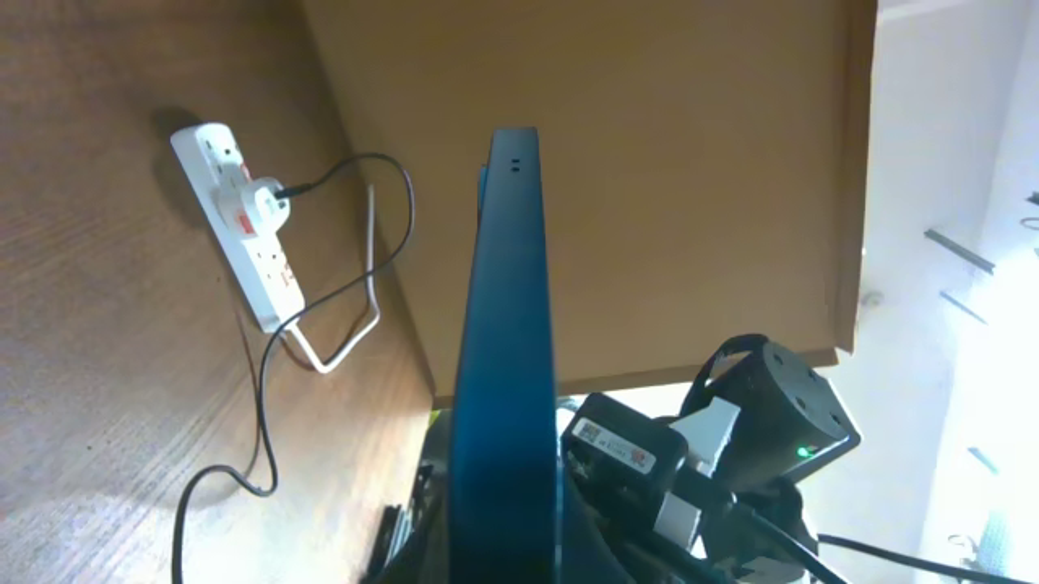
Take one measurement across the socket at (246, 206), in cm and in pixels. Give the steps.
Real size ≈ 19.8 cm
Endpoints: (206, 124), (297, 311)
Size in pixels = sqrt((297 - 206)^2 + (311 - 124)^2) = 208 px
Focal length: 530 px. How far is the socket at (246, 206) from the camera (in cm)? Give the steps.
Distance = focal length * real size / size in pixels = 530 * 19.8 / 208 = 50.5 cm
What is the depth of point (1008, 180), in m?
2.419
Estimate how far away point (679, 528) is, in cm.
20.9
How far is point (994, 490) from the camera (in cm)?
278.3
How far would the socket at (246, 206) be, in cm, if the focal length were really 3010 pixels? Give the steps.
Distance = focal length * real size / size in pixels = 3010 * 19.8 / 208 = 286.5 cm
